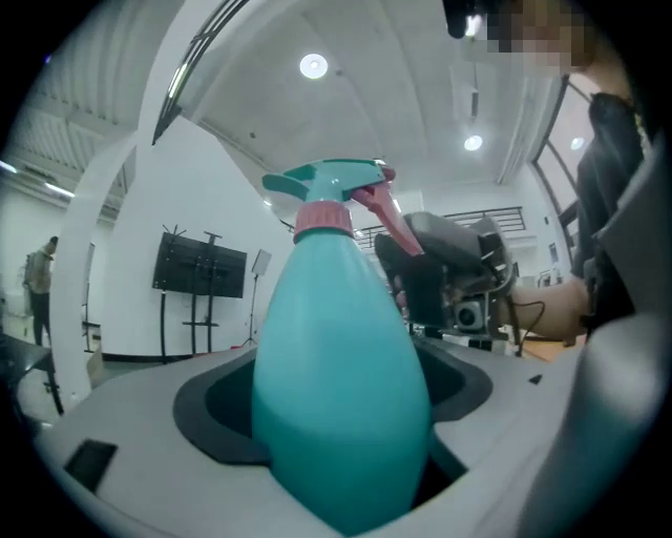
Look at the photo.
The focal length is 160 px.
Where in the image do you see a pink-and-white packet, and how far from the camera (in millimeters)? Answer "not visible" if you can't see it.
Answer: not visible
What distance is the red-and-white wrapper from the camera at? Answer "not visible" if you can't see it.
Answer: not visible
